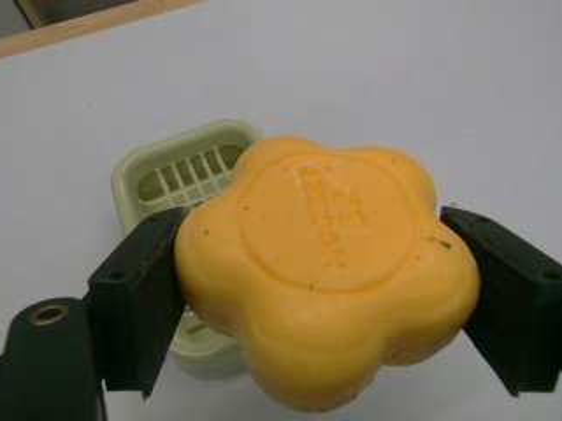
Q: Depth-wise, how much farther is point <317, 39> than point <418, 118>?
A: About 4.7 centimeters
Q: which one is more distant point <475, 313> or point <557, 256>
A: Point <557, 256>
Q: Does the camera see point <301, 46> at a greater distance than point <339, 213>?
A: Yes
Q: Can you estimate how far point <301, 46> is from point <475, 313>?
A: About 27.0 centimeters
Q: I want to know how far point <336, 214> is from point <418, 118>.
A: About 21.4 centimeters
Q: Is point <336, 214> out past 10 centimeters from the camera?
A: No
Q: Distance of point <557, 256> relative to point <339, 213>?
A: About 19.1 centimeters
